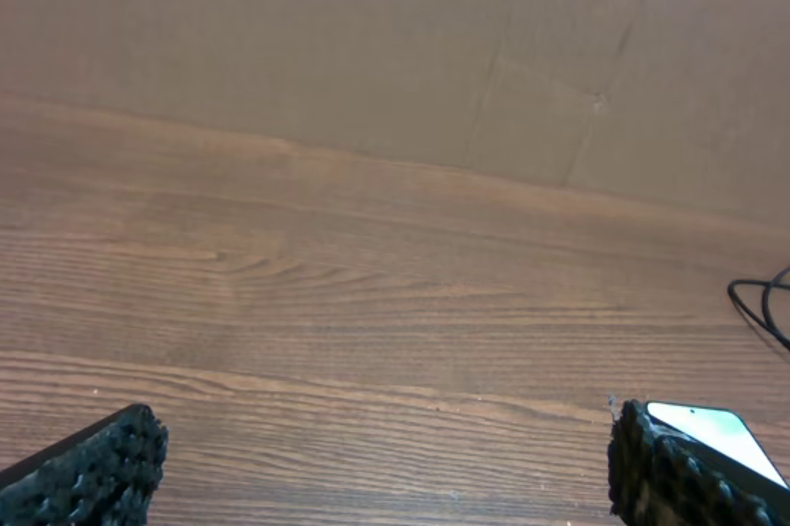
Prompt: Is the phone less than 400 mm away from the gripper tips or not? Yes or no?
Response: yes

